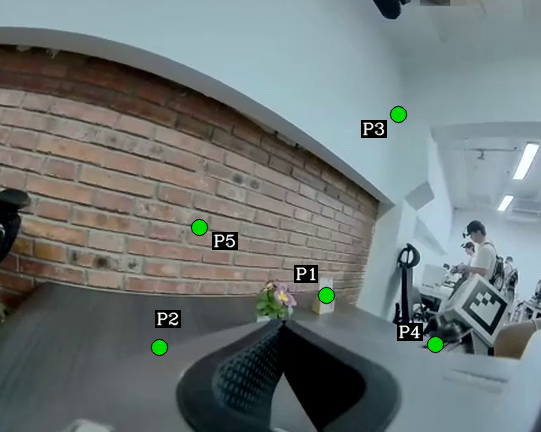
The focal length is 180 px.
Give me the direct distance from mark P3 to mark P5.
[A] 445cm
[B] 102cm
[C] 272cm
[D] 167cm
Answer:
[D] 167cm
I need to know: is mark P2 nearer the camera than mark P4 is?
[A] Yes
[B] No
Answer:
[B] No
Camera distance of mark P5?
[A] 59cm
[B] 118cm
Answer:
[A] 59cm
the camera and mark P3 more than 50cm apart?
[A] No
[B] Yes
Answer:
[B] Yes
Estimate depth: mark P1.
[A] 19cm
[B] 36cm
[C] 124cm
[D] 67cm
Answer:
[D] 67cm
